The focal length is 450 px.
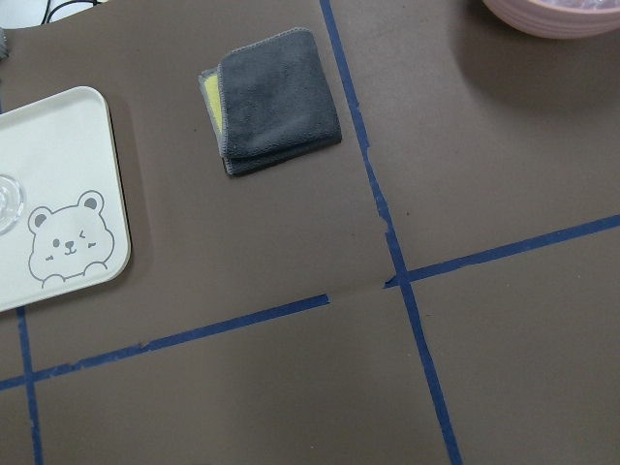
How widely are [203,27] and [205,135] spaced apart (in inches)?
5.00

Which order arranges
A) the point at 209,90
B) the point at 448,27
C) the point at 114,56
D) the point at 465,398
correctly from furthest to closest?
the point at 114,56 → the point at 209,90 → the point at 448,27 → the point at 465,398

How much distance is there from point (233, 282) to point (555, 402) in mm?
302

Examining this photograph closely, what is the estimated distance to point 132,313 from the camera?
0.45 meters

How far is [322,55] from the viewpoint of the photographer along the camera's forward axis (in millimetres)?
465

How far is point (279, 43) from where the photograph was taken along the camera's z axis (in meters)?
0.46

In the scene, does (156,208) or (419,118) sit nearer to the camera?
(419,118)

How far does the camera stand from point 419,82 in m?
0.44

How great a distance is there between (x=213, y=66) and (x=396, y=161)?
226 millimetres

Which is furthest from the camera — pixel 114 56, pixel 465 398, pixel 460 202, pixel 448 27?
pixel 114 56

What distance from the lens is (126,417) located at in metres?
0.44

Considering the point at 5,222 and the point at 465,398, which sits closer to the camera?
the point at 465,398

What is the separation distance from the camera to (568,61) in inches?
16.48

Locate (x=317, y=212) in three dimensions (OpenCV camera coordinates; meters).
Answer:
(0.006, -0.018, 0.437)

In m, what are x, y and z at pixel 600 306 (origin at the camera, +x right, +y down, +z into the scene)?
(0.245, 0.064, 0.378)

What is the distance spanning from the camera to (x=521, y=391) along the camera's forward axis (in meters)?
0.38

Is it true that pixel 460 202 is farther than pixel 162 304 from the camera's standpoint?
No

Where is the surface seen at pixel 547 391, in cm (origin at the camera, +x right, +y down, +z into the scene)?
(19.8, 13.5, 37.5)

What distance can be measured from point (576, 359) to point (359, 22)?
37.8 cm

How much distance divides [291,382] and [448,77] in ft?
1.07

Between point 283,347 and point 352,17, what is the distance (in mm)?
341

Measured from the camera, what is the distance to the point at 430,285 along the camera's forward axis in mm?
406

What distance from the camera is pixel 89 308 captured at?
0.46m
